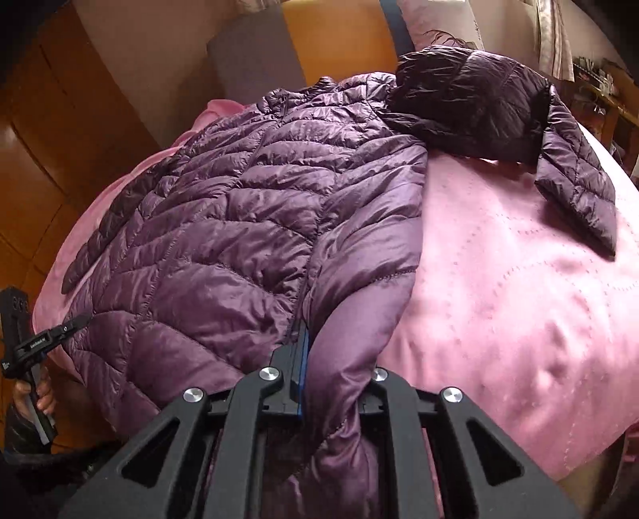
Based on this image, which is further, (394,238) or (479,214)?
(479,214)

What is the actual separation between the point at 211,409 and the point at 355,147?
235 mm

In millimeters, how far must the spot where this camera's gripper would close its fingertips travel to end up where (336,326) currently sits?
42

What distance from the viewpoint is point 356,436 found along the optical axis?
61 millimetres

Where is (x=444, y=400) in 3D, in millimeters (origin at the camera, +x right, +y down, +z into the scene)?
(39, 42, 61)

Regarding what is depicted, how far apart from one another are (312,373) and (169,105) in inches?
65.54

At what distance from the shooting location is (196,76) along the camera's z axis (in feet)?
3.003

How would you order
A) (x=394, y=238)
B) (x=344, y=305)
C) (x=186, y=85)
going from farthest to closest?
(x=186, y=85) → (x=394, y=238) → (x=344, y=305)

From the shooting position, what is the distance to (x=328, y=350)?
0.268ft

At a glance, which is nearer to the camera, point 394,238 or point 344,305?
point 344,305

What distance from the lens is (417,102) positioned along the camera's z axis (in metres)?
0.213

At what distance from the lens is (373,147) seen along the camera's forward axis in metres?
0.208

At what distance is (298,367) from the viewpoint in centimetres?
8.4

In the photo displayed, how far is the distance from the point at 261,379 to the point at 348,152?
207mm

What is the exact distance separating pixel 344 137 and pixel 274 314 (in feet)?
0.630

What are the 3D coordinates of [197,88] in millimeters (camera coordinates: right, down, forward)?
(-675, -990, 973)

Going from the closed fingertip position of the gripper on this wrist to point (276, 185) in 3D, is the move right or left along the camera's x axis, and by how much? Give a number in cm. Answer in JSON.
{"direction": "left", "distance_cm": 3.7}

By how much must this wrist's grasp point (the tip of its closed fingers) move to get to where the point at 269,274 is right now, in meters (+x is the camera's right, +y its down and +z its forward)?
(-0.032, -0.031, 0.022)

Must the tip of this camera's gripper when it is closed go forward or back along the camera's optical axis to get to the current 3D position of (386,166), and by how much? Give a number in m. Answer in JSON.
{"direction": "forward", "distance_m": 0.056}

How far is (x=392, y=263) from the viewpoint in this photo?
105 mm

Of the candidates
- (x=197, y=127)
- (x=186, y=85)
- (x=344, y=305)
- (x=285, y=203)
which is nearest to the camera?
(x=344, y=305)

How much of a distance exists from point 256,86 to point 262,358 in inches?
42.17

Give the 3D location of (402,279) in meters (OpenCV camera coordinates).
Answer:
(0.036, 0.006, 0.103)

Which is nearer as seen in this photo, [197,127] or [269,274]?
[269,274]

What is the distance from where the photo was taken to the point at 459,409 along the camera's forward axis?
5.6 centimetres

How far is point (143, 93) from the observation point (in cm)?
93.8

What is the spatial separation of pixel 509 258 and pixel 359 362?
0.144 m
